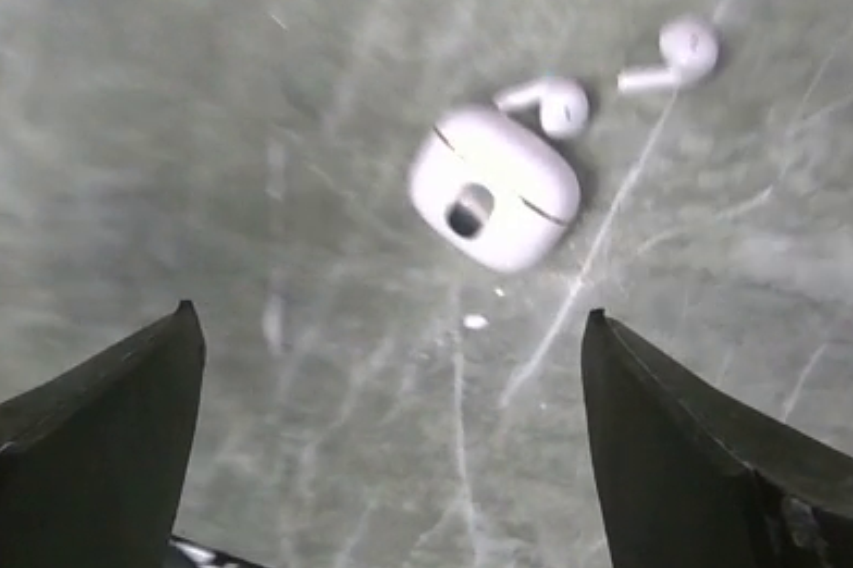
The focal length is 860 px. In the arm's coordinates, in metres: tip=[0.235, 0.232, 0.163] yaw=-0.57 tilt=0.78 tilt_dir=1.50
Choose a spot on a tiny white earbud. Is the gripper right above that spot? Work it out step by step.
Tiny white earbud: at (690, 48)
Where the gripper would land: (606, 199)
Error right in the image ≈ 0.025 m
Error up in the image ≈ 0.048 m
Image right, in the arm's axes = (cos(yaw), sin(yaw)) = (cos(-0.57), sin(-0.57)) = (0.842, -0.540)
Image up, in the arm's axes = (-sin(yaw), cos(yaw)) = (0.540, 0.842)
Move = error right × image right + error up × image up = 0.025 × (0.842, -0.540) + 0.048 × (0.540, 0.842) = (0.047, 0.027) m
Goal = tip + move = (0.235, 0.232) + (0.047, 0.027) = (0.282, 0.259) m
Distance to move = √(0.047² + 0.027²) = 0.054 m
Lined up (within 0.02 m)? 0.054 ≥ 0.02, so no
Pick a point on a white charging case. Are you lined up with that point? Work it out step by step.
White charging case: at (492, 183)
Where the gripper would land: (606, 199)
Error right in the image ≈ -0.030 m
Error up in the image ≈ 0.007 m
Image right, in the arm's axes = (cos(yaw), sin(yaw)) = (cos(-0.57), sin(-0.57)) = (0.842, -0.540)
Image up, in the arm's axes = (-sin(yaw), cos(yaw)) = (0.540, 0.842)
Move = error right × image right + error up × image up = -0.030 × (0.842, -0.540) + 0.007 × (0.540, 0.842) = (-0.021, 0.022) m
Goal = tip + move = (0.235, 0.232) + (-0.021, 0.022) = (0.214, 0.254) m
Distance to move = √((-0.021)² + 0.022²) = 0.030 m
Lined up (within 0.02 m)? 0.030 ≥ 0.02, so no
